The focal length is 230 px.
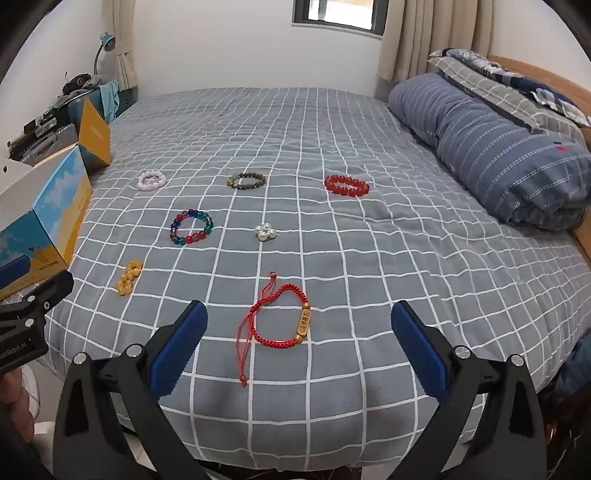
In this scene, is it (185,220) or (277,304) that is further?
(185,220)

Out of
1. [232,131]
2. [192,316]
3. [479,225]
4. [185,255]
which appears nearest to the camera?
[192,316]

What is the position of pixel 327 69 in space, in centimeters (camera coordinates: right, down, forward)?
(13.8, -89.6, 93.9)

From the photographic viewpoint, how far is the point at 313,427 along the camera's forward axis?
0.136 meters

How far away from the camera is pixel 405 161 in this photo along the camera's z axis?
1.779 ft

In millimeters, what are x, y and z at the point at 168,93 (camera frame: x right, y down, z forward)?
(-777, -859, 951)

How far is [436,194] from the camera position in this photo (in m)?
0.396

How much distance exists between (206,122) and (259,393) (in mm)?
832

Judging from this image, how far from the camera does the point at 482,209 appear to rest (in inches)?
14.71

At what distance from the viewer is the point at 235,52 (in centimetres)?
86.0

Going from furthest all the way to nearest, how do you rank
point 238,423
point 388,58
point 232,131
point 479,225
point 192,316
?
point 388,58
point 232,131
point 479,225
point 238,423
point 192,316

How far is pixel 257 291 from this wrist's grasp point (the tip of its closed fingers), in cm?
10.6

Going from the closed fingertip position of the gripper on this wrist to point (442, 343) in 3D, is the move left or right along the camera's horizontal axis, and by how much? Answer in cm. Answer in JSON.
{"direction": "right", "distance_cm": 5.4}

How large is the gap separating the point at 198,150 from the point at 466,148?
2.166 ft

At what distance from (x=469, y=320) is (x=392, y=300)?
110mm

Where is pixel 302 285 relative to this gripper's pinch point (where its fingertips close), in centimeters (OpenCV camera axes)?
(0.0, 1.0, 10.6)

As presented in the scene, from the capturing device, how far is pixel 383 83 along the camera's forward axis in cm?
96.1

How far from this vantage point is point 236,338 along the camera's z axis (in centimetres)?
18.1

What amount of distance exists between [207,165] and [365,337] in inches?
16.67

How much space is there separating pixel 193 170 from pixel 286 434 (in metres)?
0.451

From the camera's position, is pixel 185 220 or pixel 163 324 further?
pixel 185 220

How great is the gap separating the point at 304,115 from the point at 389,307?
2.592 ft

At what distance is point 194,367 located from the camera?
0.513ft

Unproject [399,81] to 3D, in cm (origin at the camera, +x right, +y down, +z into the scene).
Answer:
(48.6, -78.5, 84.4)

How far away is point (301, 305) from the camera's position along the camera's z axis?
0.214 meters

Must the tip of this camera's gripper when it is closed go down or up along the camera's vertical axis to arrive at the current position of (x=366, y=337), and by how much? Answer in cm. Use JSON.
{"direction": "down", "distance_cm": 5.5}

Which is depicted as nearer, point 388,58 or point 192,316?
point 192,316
